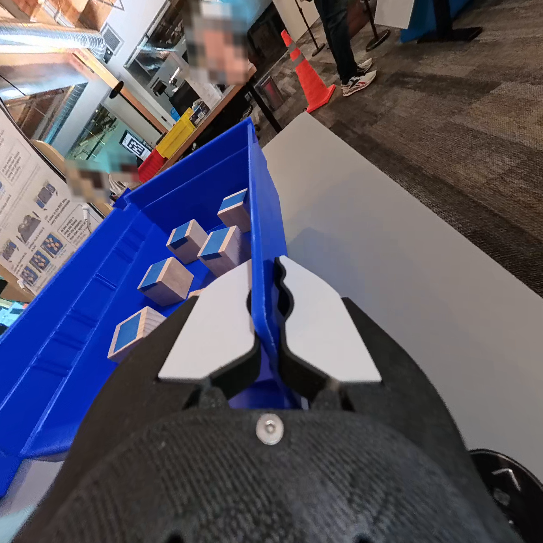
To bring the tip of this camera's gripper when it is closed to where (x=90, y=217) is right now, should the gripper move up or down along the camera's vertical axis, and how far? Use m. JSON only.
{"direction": "up", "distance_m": 0.095}

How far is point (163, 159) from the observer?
171.4 centimetres

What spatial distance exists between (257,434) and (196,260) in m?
0.280

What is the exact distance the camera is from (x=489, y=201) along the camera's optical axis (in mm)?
863

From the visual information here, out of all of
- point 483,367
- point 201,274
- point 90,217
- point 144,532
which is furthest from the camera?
point 90,217

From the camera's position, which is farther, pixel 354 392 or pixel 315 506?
pixel 354 392

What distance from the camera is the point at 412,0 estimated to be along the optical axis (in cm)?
158.4

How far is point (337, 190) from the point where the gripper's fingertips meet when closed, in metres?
0.214

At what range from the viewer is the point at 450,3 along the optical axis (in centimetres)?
161.5

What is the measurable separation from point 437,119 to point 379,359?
170.6 centimetres

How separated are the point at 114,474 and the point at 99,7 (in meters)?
8.301

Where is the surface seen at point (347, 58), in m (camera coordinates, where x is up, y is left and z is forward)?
(1.930, -0.687, 2.061)

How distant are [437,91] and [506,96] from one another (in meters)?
0.441

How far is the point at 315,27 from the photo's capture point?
15.178 ft

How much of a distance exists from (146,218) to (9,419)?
10.03 inches

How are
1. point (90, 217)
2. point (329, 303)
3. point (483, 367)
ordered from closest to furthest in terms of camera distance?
point (329, 303)
point (483, 367)
point (90, 217)

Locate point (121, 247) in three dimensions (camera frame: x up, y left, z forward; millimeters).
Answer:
(29, 182, 277)

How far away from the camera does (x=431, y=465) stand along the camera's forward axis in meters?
0.046

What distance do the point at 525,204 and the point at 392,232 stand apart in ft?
3.159

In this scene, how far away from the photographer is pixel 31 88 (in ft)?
11.068

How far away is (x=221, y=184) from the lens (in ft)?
1.018

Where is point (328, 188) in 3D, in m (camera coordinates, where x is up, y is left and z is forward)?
(0.119, -0.081, 0.327)

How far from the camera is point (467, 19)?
1.576m

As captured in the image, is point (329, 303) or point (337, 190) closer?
point (329, 303)

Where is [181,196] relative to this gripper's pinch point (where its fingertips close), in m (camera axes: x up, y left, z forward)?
(0.099, 0.127, 0.176)

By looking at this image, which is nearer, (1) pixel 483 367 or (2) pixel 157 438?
(2) pixel 157 438

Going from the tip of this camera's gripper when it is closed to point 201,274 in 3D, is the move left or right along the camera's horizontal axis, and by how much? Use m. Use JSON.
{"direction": "left", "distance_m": 0.086}
